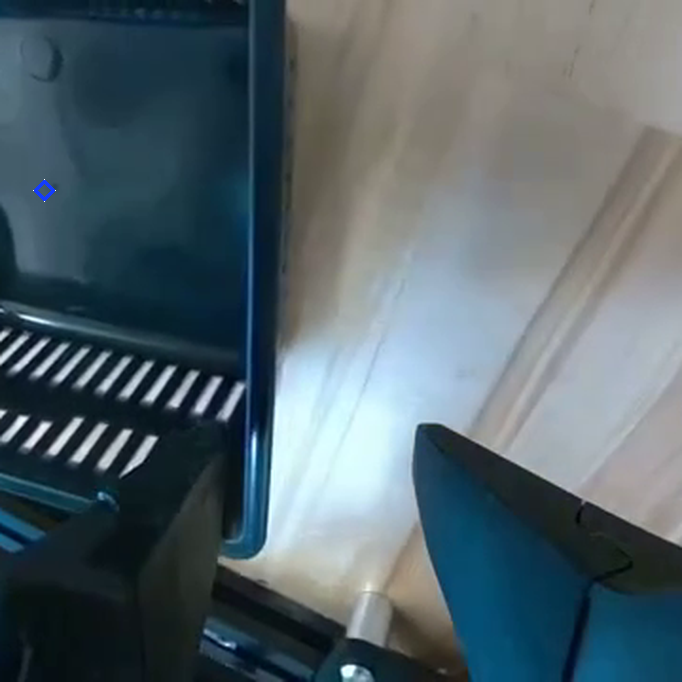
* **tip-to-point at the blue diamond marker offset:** left: 0.074 m, then up: 0.038 m, then forward: 0.076 m
